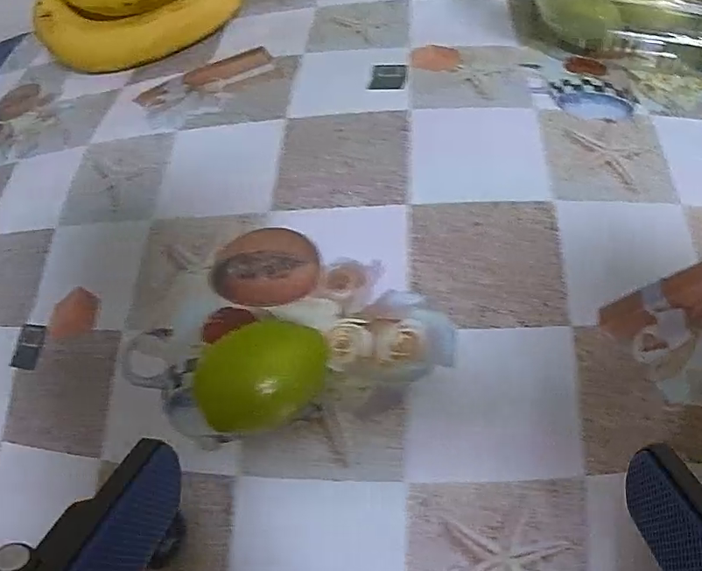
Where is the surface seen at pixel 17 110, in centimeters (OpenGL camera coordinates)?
(-26.5, 13.5, -34.7)

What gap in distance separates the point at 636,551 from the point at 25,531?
0.836 feet

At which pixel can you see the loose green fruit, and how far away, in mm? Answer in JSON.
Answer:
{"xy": [263, 377], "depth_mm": 180}

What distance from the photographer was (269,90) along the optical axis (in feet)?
0.967

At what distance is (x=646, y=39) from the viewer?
251 mm

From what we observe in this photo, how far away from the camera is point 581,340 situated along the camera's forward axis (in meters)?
0.198

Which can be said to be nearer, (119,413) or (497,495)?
(497,495)

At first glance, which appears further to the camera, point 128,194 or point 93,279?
point 128,194

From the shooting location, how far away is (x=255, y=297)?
232mm

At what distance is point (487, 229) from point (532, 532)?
4.98 inches

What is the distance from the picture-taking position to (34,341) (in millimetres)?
240

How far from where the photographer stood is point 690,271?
202mm

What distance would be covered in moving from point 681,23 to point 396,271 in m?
0.217

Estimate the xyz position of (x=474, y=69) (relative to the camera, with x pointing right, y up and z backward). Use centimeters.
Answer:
(6.8, 12.1, -27.8)

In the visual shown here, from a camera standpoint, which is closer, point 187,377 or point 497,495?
point 497,495

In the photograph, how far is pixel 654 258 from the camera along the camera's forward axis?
0.681 ft

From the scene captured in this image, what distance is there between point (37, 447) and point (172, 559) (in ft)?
0.291

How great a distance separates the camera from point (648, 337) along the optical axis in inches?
7.59

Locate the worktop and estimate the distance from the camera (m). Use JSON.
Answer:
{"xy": [478, 160], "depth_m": 0.246}
